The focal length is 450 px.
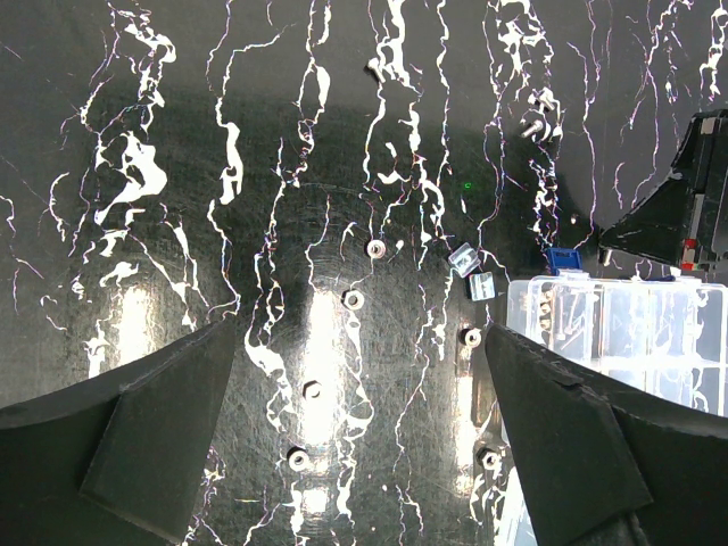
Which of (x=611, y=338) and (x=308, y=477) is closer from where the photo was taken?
(x=308, y=477)

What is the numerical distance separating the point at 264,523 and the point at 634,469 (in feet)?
0.930

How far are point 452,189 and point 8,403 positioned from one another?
0.312 metres

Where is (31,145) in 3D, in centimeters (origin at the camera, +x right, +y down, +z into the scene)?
(-19.2, -7.6, 25.2)

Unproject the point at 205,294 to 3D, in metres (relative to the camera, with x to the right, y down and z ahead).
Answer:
(-0.102, 0.011, 0.281)

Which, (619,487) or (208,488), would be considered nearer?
(619,487)

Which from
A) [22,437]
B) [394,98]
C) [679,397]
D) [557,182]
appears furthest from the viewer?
[679,397]

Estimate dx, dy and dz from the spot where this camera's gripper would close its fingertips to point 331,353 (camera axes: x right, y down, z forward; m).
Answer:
(-0.022, 0.033, 0.157)

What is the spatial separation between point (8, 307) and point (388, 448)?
0.833 feet

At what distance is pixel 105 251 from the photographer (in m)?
0.264

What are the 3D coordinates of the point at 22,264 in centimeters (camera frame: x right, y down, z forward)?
(-19.7, -0.7, 25.1)

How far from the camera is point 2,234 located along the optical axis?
248mm

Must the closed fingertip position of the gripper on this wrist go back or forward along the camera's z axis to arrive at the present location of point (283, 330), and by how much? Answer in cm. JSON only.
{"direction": "forward", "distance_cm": 14.7}

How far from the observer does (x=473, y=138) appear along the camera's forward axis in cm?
33.6

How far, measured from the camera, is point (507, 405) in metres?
0.130

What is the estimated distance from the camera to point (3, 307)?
9.80 inches

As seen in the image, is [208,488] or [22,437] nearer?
[22,437]

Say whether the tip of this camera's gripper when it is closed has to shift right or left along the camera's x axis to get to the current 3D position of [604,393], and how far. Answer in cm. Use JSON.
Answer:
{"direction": "right", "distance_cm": 4.9}

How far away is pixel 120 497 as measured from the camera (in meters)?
0.081

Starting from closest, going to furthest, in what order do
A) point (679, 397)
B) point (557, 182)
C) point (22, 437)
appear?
point (22, 437)
point (557, 182)
point (679, 397)

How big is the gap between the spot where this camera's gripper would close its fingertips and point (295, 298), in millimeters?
155

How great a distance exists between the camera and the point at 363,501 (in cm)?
31.4

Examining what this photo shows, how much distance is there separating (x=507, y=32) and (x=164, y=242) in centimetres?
29.9

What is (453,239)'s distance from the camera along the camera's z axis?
13.07 inches

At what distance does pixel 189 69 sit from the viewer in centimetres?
27.6

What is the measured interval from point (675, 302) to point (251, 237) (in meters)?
0.375

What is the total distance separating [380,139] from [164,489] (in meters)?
0.266
